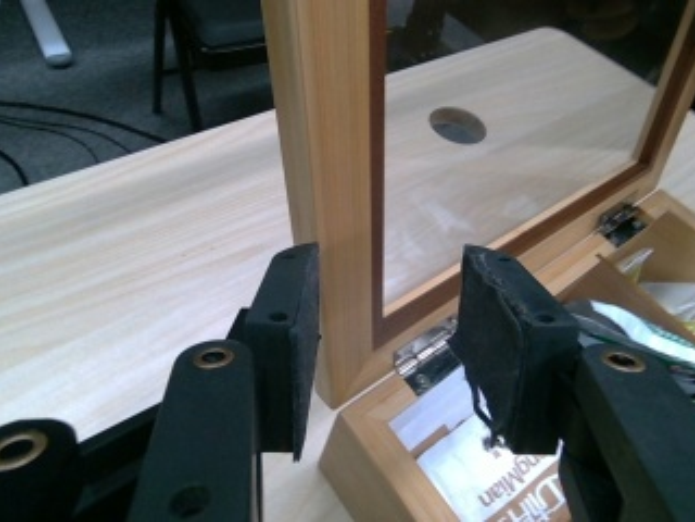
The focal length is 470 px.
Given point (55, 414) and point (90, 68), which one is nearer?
point (55, 414)

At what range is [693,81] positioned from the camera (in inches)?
8.93

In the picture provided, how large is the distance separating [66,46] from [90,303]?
57.28 inches

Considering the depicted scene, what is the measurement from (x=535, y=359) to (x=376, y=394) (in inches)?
3.94

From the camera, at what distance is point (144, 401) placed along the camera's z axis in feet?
0.746

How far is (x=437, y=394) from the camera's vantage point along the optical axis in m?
0.176

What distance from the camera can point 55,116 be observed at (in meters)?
1.241

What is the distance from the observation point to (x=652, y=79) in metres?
0.220

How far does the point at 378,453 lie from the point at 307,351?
89 mm

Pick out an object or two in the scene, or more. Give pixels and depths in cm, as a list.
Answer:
- tea box lid (337,164): 12.1 cm

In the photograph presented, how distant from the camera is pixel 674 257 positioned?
260mm

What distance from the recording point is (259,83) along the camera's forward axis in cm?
144.9

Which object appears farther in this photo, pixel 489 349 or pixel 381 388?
pixel 381 388

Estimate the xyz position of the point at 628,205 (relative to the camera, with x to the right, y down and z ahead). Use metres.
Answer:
(0.150, -0.030, 0.249)

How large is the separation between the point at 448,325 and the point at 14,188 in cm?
122.2

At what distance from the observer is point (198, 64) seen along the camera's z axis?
2.813 ft

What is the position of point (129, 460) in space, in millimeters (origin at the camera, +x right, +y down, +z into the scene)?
(-30, 27, 64)

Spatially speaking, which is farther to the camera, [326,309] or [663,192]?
[663,192]
